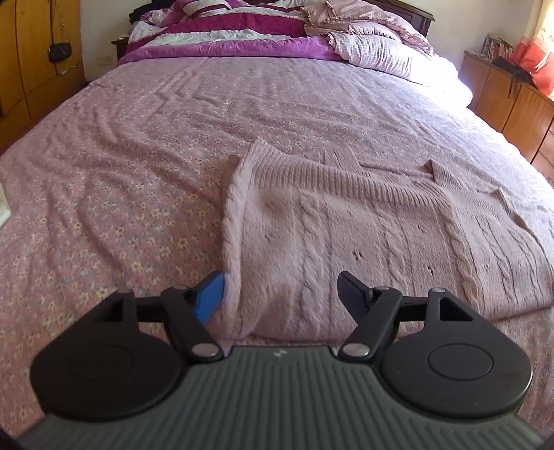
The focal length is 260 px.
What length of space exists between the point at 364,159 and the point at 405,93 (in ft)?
2.245

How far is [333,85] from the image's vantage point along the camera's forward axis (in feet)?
2.240

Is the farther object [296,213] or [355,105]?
[355,105]

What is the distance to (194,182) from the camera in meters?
0.277

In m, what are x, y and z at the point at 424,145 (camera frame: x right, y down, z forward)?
(0.275, -0.130, 0.425)

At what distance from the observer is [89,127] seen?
383 millimetres

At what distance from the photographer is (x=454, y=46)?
155.6 centimetres

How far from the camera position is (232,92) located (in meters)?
0.546

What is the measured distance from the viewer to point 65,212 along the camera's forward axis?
222 millimetres

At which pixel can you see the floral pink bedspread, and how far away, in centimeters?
(121, 194), 25.6 centimeters

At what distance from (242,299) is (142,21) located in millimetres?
2009

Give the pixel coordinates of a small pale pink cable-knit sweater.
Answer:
(346, 225)

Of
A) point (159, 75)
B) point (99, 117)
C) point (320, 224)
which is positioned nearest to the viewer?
point (320, 224)

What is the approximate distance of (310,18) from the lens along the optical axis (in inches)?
45.56

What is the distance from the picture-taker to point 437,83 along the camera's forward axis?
106.5cm

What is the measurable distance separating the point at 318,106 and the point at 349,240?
39.4cm

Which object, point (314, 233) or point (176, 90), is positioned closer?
point (314, 233)

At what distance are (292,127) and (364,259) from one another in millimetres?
276

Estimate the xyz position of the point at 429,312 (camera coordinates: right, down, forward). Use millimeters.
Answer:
(50, 34, 72)
